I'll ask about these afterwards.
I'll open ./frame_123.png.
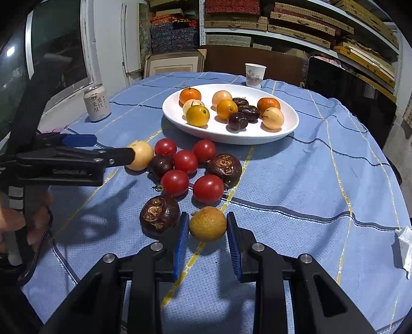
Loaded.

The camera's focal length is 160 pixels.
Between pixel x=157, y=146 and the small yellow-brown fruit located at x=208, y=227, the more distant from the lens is pixel x=157, y=146.
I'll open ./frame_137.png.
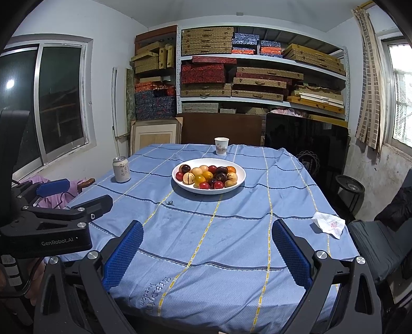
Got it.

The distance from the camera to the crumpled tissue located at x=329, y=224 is 299 millimetres.
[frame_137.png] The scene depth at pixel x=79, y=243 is 84 millimetres.
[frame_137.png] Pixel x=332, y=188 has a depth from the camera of 1441 millimetres.
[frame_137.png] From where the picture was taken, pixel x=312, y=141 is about 1372 millimetres away.
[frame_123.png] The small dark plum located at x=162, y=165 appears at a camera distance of 181 millimetres.
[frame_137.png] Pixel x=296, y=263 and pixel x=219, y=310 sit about 193 millimetres from each other.
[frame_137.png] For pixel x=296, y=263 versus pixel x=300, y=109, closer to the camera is pixel x=296, y=263.
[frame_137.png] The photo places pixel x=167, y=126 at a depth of 1686 millimetres.
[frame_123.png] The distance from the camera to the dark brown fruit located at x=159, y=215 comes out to 133 millimetres.
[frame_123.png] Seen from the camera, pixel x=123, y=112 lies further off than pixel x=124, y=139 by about 96 millimetres.
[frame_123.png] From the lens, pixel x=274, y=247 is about 127 millimetres away.
